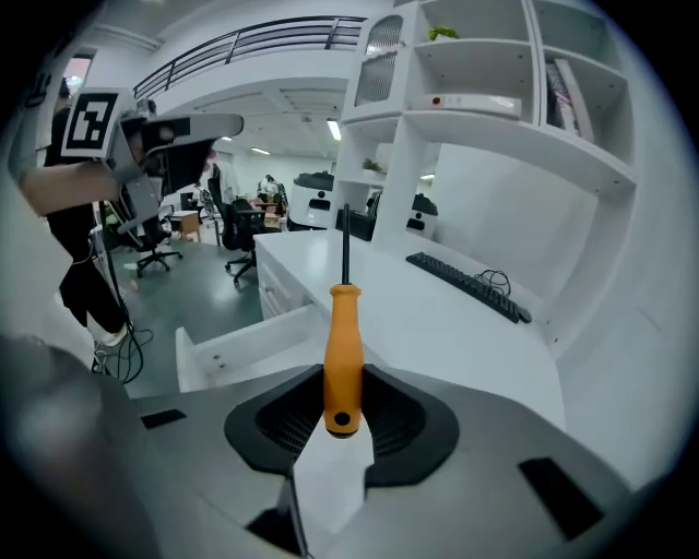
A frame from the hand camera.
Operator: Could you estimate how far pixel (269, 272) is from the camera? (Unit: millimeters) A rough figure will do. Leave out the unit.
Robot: 509
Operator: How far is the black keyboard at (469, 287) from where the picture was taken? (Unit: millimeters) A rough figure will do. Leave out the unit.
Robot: 474
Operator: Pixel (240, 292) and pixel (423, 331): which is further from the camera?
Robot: pixel (240, 292)
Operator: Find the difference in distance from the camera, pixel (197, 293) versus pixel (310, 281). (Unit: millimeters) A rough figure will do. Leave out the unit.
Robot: 909
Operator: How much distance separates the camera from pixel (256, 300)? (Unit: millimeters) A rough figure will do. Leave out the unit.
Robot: 1361
